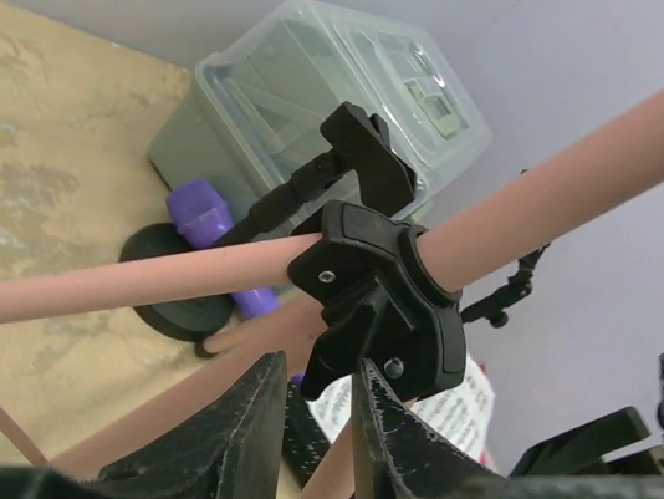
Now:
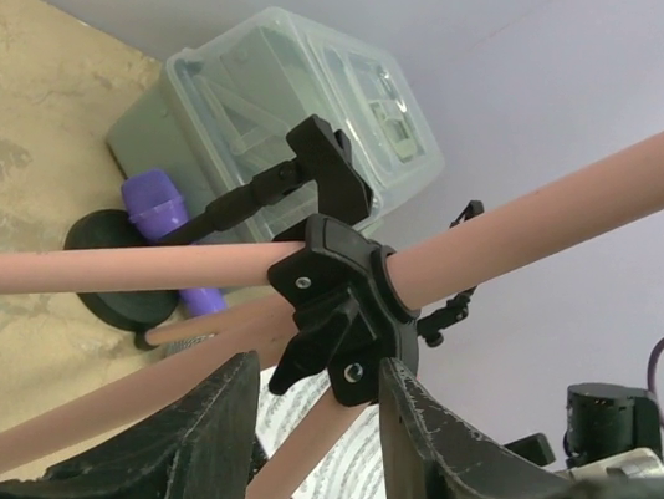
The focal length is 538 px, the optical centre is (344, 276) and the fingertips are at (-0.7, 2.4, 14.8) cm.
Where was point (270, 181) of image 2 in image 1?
[309, 175]
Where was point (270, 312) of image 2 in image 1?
[305, 309]
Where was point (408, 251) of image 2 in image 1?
[439, 229]
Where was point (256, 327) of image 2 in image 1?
[290, 327]
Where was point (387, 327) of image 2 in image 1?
[425, 314]
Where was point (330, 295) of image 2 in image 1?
[357, 286]
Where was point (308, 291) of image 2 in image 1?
[334, 285]
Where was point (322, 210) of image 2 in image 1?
[364, 199]
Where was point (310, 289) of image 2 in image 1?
[335, 282]
